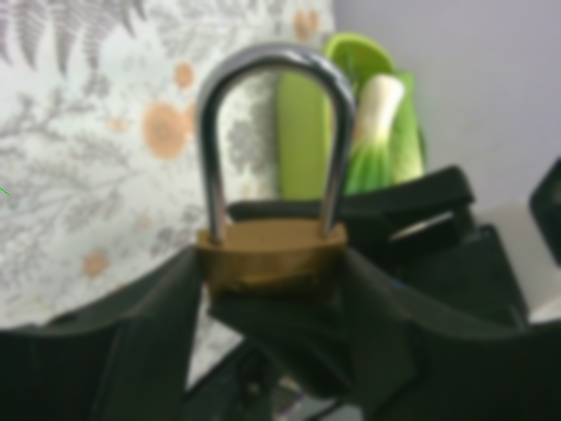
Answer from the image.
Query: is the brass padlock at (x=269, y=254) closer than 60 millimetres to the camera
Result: No.
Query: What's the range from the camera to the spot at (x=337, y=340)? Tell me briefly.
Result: Roughly 145 millimetres.
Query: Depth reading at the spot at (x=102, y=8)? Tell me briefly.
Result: Its depth is about 242 millimetres.
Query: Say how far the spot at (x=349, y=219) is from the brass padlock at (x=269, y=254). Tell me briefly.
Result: About 68 millimetres, straight-line.
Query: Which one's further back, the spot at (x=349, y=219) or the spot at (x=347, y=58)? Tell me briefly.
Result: I'd go with the spot at (x=347, y=58).
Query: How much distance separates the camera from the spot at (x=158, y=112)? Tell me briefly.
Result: The depth is 286 millimetres.
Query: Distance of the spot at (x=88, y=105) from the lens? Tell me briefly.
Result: I'd say 237 millimetres.
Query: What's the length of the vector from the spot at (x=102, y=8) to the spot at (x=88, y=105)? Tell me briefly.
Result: Straight line: 70 millimetres.
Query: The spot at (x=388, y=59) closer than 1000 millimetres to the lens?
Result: Yes.
